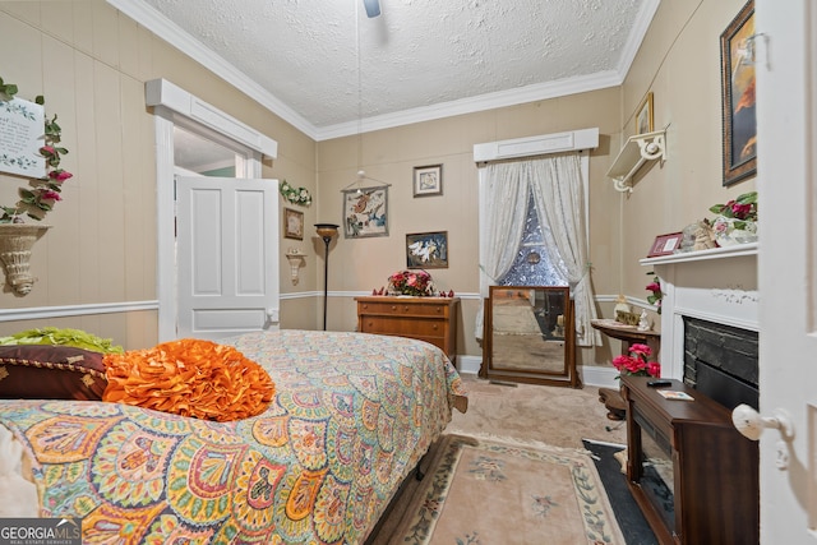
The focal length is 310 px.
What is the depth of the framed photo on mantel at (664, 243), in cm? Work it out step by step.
Edges: (647, 256), (682, 233)
True span ≈ 25.2 cm
Apparent span = √((682 - 647)² + (256 - 233)²) = 42 px
Distance = focal length · true span / apparent span = 310 · 25.2 / 42 = 186.0 cm
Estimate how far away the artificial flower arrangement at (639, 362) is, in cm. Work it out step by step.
Edges: (612, 363), (659, 363)
True span ≈ 31.7 cm
Apparent span = 659 - 612 = 47 px
Distance = focal length · true span / apparent span = 310 · 31.7 / 47 = 209.1 cm
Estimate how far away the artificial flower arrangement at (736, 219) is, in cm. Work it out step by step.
Edges: (739, 195), (739, 244)
True span ≈ 19.5 cm
Apparent span = 244 - 195 = 49 px
Distance = focal length · true span / apparent span = 310 · 19.5 / 49 = 123.4 cm
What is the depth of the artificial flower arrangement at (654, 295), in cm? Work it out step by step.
Edges: (652, 271), (658, 313)
True span ≈ 28.7 cm
Apparent span = √((658 - 652)² + (313 - 271)²) = 42 px
Distance = focal length · true span / apparent span = 310 · 28.7 / 42 = 211.8 cm
